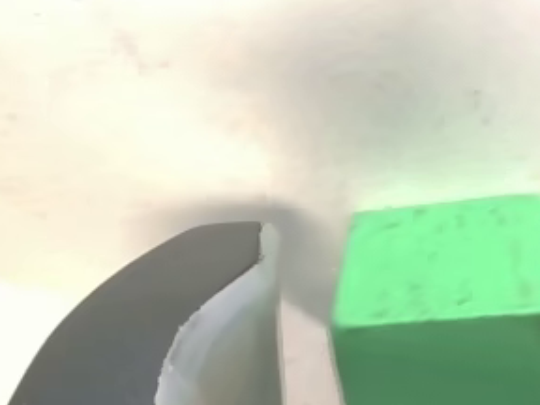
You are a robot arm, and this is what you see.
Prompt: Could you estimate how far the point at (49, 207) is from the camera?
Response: Roughly 17.0 cm from the viewpoint.

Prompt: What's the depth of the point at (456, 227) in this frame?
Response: I'd estimate 13.8 cm.

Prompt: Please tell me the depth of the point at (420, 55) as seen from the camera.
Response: I'd estimate 14.0 cm.

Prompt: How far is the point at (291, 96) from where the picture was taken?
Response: It's about 14.8 cm away.

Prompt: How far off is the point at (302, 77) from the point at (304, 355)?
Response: Around 6.9 cm.

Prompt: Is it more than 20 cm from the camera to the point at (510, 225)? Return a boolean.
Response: False

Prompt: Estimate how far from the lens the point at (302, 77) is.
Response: Looks like 14.6 cm.

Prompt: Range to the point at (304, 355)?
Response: About 17.7 cm from the camera.

